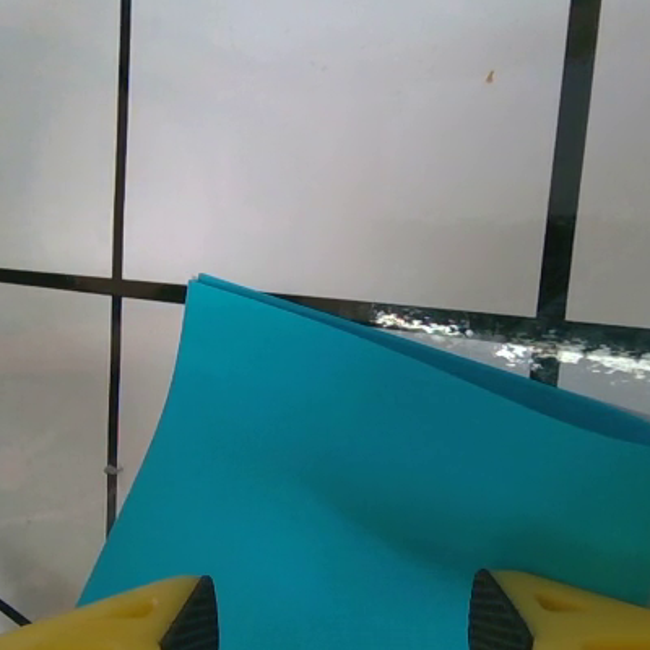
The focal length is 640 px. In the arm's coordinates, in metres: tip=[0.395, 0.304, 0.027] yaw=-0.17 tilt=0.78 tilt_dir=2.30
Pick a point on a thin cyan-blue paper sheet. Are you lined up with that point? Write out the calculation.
Thin cyan-blue paper sheet: at (340, 468)
Going straight down, the gripper lands at: (390, 585)
Error right in the picture ~ -0.009 m
Error up in the picture ~ 0.018 m
Picture right, in the arm's axes = (cos(yaw), sin(yaw)) = (cos(-0.17), sin(-0.17)) = (0.986, -0.169)
Picture up, in the arm's axes = (-sin(yaw), cos(yaw)) = (0.169, 0.986)
Move = error right * picture right + error up * picture up = -0.009 * (0.986, -0.169) + 0.018 * (0.169, 0.986) = (-0.006, 0.019) m
Target = tip + move = (0.395, 0.304) + (-0.006, 0.019) = (0.389, 0.323) m
Distance to move = sqrt((-0.006)**2 + 0.019**2) = 0.01992 m
Lined up (within 0.02 m)? 0.01992 < 0.02, so yes
